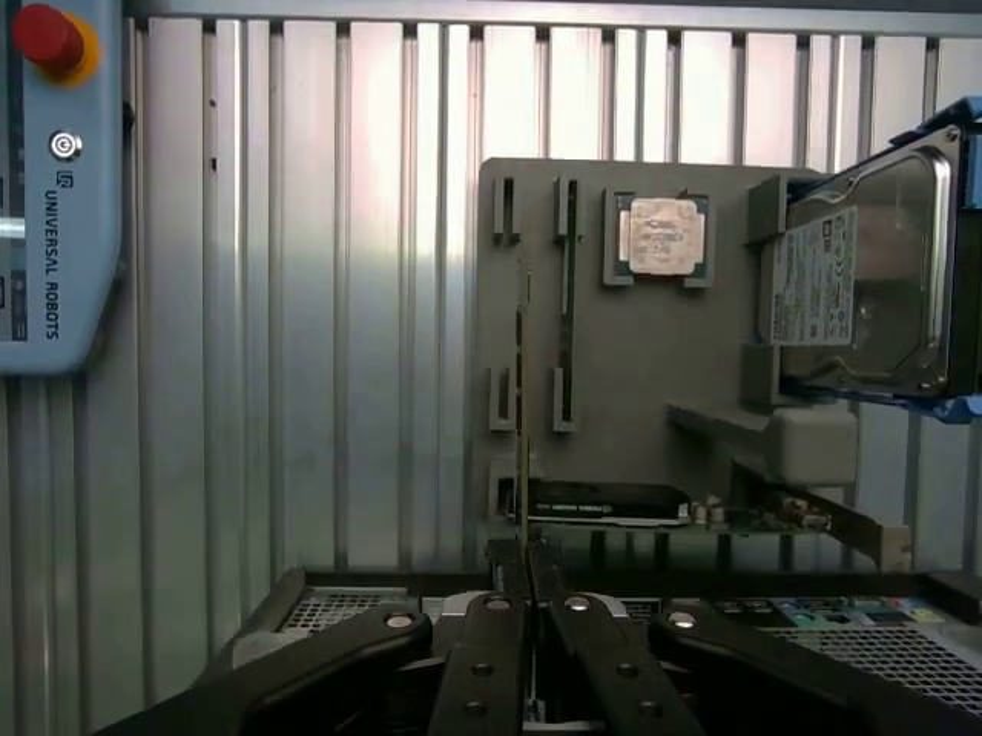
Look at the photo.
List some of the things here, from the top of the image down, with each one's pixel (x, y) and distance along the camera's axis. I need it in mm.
computer processor chip: [666, 236]; 346 mm
silver hard drive: [861, 270]; 260 mm

